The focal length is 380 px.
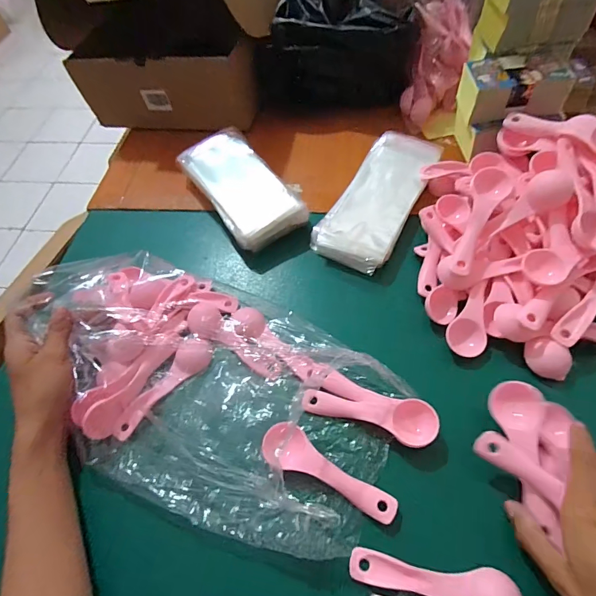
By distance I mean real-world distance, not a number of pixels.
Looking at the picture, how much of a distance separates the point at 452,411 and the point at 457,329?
2.95 inches

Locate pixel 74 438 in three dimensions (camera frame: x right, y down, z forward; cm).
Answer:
(-19.0, 11.9, 32.2)

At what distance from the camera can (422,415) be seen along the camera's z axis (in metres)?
0.310

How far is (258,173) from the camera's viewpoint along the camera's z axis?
0.450m

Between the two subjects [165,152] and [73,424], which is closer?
[73,424]

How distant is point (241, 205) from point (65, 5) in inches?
14.46

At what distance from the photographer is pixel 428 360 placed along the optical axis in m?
0.357

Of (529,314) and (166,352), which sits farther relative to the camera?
(166,352)

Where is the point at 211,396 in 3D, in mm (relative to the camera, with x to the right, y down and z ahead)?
(-81, 93, 354)

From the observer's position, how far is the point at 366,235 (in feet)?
1.349

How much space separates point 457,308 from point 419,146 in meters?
0.216

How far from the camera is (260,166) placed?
45.8 cm

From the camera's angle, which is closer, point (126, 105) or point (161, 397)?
point (161, 397)

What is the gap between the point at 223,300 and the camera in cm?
40.2

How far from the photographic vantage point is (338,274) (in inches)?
16.28

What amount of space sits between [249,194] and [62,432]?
0.296 meters

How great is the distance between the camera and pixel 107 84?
0.533m

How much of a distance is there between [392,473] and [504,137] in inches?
13.84

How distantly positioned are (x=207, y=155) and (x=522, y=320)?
399 millimetres

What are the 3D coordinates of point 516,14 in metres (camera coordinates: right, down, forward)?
(0.220, -0.285, 0.380)

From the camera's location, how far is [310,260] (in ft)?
1.409

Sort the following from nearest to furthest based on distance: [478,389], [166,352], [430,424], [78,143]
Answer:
[430,424]
[478,389]
[166,352]
[78,143]

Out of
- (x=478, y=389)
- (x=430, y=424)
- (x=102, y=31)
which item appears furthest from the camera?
(x=102, y=31)
